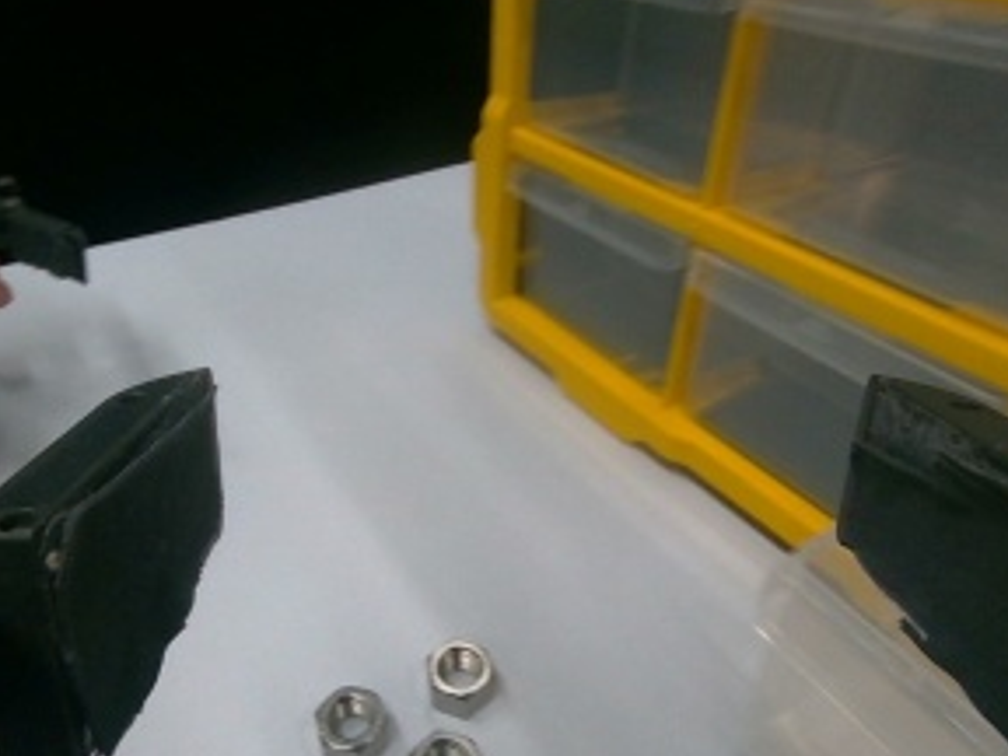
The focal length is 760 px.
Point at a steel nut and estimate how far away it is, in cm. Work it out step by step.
Pixel: (348, 712)
Edge pixels: (320, 728), (386, 728)
Size in the image = 386 - 320 = 66 px
Physical size ≈ 2.1 cm
Distance = focal length × physical size / size in the image = 760 × 2.1 / 66 = 24.2 cm
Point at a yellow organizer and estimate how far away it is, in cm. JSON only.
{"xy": [838, 169], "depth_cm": 24.5}
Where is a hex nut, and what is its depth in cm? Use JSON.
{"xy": [432, 754], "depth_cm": 23.6}
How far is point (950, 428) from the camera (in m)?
0.077
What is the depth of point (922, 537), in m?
0.081
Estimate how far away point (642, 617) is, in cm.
28.0
